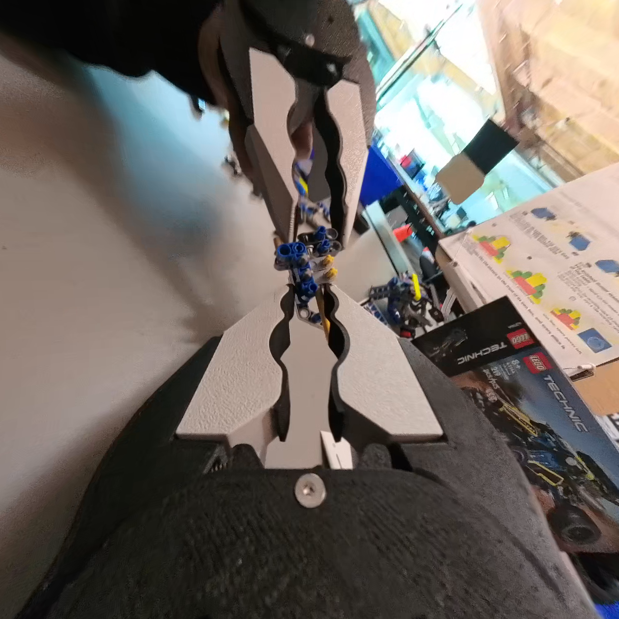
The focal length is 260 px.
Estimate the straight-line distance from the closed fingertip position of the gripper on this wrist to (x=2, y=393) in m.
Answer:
0.131

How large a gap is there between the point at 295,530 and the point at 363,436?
3.0 cm

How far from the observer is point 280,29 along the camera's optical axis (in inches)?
5.44

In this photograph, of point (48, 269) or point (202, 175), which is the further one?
point (202, 175)

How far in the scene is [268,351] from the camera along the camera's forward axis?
0.286 feet

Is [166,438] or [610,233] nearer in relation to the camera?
[166,438]

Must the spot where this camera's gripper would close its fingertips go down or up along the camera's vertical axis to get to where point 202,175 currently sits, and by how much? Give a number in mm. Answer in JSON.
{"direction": "up", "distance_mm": 109}

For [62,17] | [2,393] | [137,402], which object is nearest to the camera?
[2,393]

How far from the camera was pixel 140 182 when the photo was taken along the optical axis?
0.597 feet

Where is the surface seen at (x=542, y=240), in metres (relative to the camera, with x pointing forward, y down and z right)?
(0.442, -0.117, 0.397)

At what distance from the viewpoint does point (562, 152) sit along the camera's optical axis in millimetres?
4967

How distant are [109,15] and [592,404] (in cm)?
61.3

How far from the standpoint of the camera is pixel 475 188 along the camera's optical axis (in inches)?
68.44

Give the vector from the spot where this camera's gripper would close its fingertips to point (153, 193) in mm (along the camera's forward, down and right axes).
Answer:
(33, -68, -112)

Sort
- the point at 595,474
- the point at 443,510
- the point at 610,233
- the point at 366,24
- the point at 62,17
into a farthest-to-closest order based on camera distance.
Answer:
the point at 366,24, the point at 610,233, the point at 595,474, the point at 62,17, the point at 443,510

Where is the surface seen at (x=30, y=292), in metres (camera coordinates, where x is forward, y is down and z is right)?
(0.110, -0.007, -0.118)

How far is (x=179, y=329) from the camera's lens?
0.149 m

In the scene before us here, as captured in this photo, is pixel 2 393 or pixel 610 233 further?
pixel 610 233

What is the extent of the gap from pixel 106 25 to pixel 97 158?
0.287ft

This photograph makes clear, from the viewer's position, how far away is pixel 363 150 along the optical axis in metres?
0.160

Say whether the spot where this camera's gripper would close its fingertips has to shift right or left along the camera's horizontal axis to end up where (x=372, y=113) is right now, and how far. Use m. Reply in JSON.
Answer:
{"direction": "right", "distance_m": 0.040}

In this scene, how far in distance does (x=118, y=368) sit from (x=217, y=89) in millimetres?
195

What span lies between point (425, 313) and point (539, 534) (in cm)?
34.9

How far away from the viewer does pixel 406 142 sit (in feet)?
16.085

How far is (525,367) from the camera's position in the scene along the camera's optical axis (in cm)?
29.9

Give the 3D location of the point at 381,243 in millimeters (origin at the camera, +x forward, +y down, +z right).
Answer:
(623, -159, 173)

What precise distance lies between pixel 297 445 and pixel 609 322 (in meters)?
0.482
